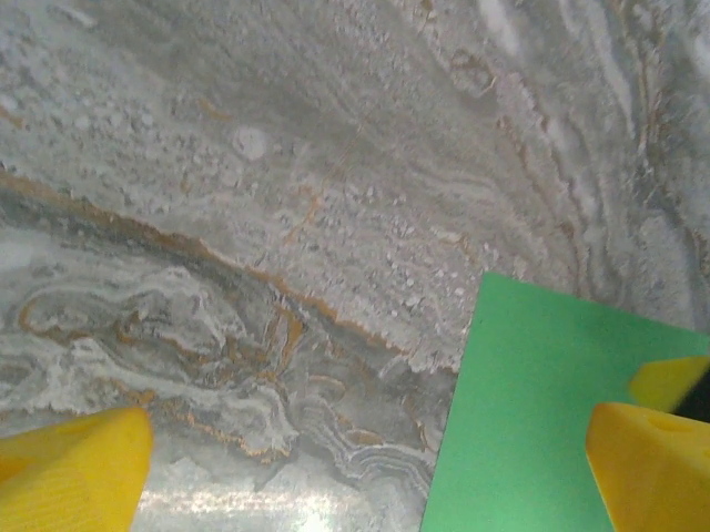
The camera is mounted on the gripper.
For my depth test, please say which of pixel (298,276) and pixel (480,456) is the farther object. pixel (480,456)
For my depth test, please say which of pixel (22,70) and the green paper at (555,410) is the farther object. green paper at (555,410)
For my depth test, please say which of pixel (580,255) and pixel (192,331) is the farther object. pixel (580,255)
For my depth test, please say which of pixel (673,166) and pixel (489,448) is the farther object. pixel (673,166)
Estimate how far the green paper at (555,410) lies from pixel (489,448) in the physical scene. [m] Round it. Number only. 0.04
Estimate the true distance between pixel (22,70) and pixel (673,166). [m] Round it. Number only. 0.29
